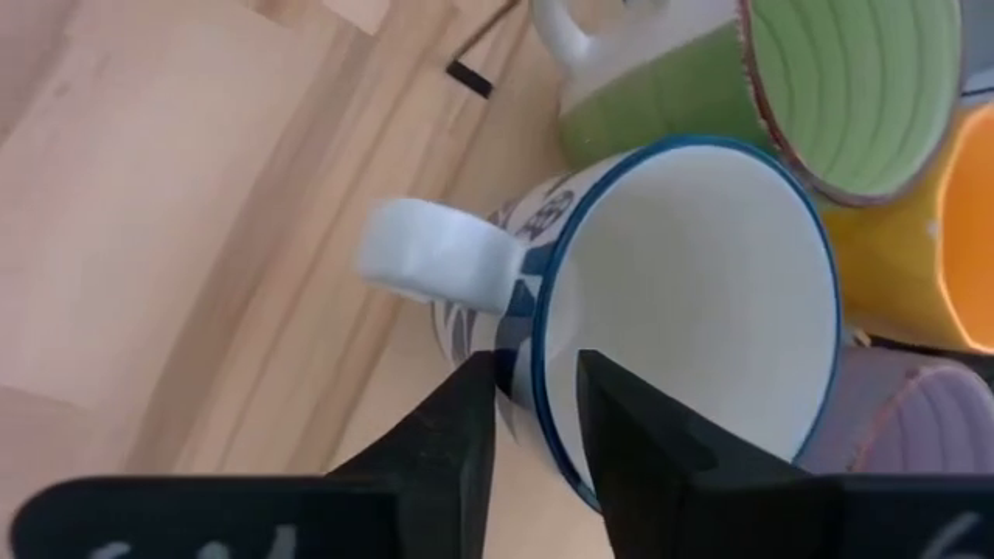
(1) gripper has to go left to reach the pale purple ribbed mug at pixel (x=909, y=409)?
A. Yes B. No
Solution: B
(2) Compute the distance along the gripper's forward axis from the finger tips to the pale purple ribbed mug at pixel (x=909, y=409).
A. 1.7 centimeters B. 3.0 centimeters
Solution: B
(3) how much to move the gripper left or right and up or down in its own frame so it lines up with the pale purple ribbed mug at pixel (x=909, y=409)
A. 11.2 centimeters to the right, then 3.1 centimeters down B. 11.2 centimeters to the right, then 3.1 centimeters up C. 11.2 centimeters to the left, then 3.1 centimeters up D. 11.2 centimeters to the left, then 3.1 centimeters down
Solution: A
